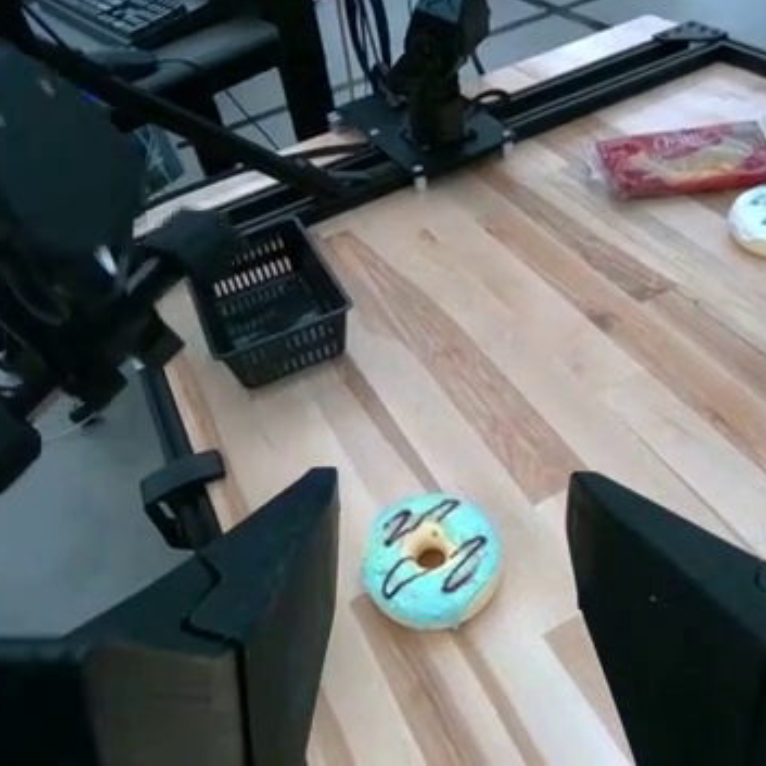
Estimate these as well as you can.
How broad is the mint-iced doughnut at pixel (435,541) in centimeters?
The mint-iced doughnut at pixel (435,541) is roughly 7.7 cm across.
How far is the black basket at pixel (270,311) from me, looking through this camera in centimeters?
Relative to the camera, the black basket at pixel (270,311) sits at a depth of 63.1 cm.
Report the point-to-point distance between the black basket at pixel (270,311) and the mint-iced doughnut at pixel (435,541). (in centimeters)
A straight line from the black basket at pixel (270,311) to the mint-iced doughnut at pixel (435,541) would be 30.0 cm long.
